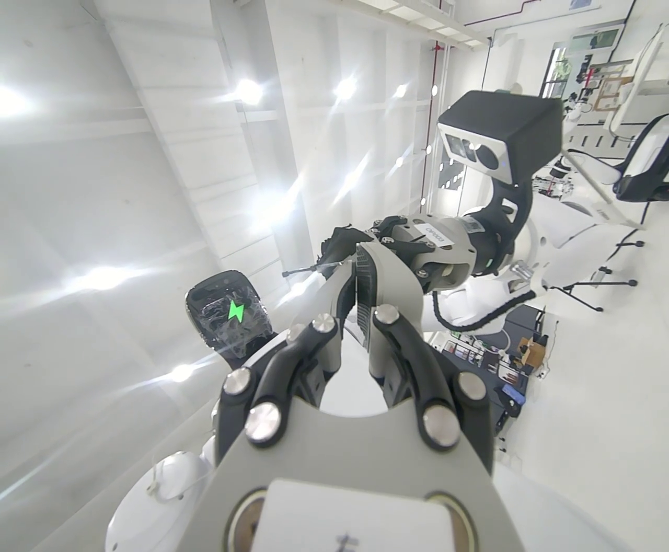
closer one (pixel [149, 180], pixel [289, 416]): Pixel [289, 416].
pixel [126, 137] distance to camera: 3.6 m.
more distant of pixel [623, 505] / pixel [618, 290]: Pixel [618, 290].
